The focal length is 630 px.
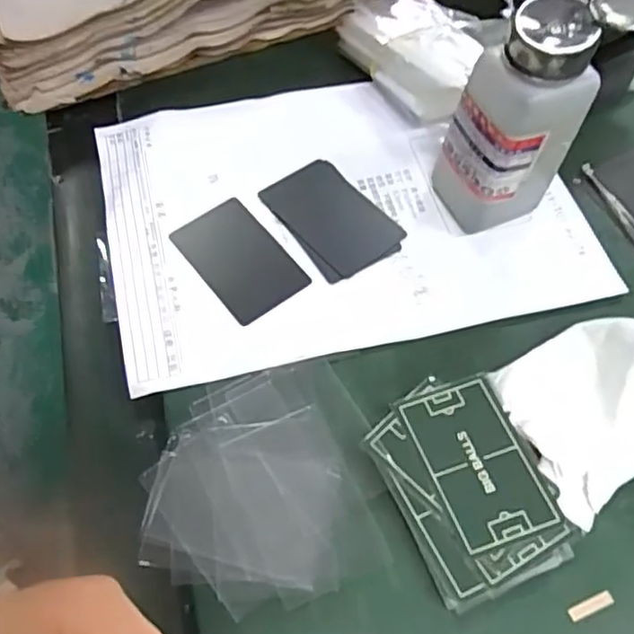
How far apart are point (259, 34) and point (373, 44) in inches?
3.51

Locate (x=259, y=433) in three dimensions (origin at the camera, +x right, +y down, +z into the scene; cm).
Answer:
(-3.2, 6.3, 33.5)

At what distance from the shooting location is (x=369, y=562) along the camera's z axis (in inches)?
11.99

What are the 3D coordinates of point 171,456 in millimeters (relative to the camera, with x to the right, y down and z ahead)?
(-78, 75, 326)

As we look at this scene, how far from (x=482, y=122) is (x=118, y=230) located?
0.225m

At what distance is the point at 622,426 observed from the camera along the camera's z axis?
337 millimetres

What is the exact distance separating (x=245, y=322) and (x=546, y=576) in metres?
0.203

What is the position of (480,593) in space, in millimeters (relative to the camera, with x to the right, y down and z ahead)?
(75, 129, 298)

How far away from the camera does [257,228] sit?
40.1 centimetres

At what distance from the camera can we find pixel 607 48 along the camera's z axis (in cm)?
46.0

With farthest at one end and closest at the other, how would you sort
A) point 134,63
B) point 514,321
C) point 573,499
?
point 134,63, point 514,321, point 573,499

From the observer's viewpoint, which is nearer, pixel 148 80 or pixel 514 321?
pixel 514 321

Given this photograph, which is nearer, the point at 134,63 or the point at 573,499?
the point at 573,499

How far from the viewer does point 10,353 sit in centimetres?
118.0

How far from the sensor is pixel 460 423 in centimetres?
33.6

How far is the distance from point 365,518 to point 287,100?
0.296m

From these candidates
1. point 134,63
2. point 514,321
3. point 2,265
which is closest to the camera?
point 514,321

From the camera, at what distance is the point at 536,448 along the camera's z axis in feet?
1.093

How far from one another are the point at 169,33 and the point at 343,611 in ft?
1.282

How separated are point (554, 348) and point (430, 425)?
0.271 feet

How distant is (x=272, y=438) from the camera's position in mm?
335

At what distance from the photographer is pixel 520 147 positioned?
34.9 cm

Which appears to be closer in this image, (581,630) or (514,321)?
(581,630)
